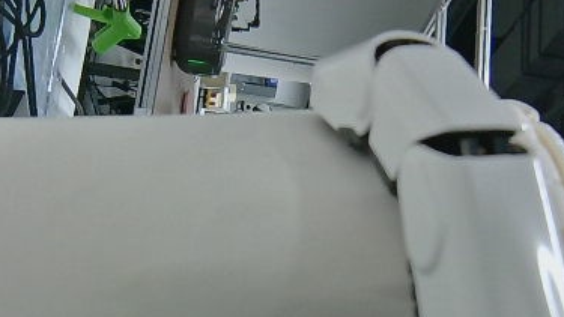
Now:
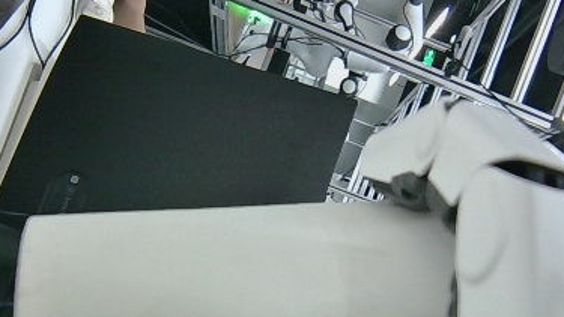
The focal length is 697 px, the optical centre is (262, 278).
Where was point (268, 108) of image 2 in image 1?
hidden
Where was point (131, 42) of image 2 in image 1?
hidden
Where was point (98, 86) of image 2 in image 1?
hidden
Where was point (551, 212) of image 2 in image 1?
moved
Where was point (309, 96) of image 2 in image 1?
hidden
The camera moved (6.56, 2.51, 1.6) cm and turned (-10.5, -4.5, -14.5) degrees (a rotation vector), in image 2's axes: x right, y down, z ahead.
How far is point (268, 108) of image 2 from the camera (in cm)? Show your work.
Match in image 1: hidden, so can't triangulate
Depth by eye ≈ 71.5 cm
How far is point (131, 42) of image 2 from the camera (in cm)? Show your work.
Match in image 1: hidden, so can't triangulate
Depth by eye ≈ 74.5 cm
